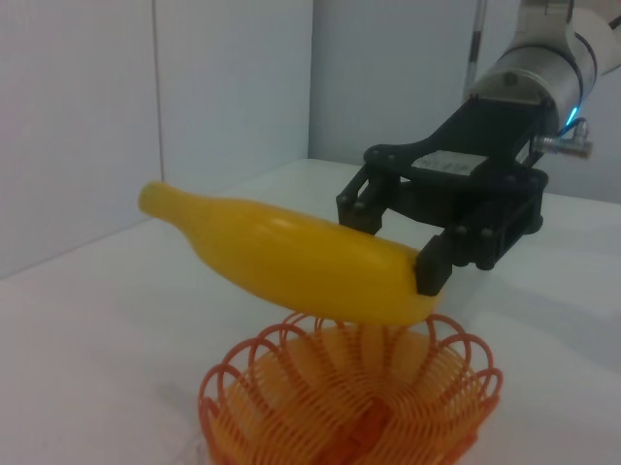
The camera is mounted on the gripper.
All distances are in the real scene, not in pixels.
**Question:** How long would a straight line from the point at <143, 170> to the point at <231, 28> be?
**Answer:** 20.9 cm

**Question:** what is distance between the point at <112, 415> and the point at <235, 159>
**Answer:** 47.0 cm

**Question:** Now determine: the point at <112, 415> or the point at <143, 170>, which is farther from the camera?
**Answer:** the point at <143, 170>

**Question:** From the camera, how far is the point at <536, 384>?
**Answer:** 38.2 cm

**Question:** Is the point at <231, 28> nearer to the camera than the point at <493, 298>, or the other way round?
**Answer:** the point at <493, 298>

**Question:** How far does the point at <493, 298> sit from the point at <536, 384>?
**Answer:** 12.1 cm

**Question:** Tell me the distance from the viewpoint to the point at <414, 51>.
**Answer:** 84.9 cm

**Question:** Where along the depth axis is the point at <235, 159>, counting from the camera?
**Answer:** 76.3 cm

